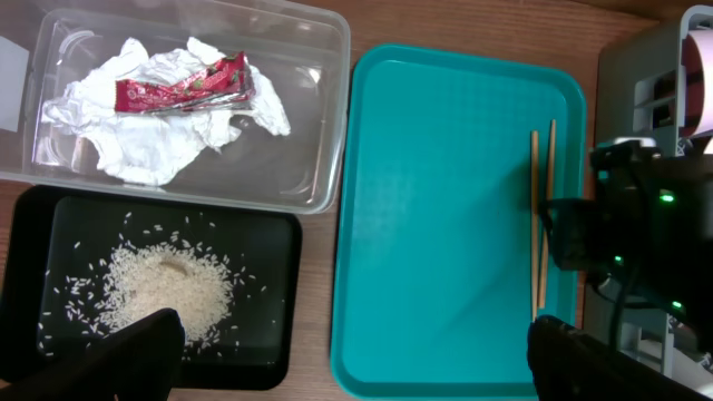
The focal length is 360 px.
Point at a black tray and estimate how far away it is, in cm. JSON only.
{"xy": [256, 237], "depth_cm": 40.7}
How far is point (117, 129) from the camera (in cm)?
36.7
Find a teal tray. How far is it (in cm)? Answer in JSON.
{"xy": [431, 323], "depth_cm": 43.6}
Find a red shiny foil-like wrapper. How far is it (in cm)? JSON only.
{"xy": [224, 81], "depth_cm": 36.4}
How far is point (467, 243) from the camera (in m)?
0.447
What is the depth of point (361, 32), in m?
0.437
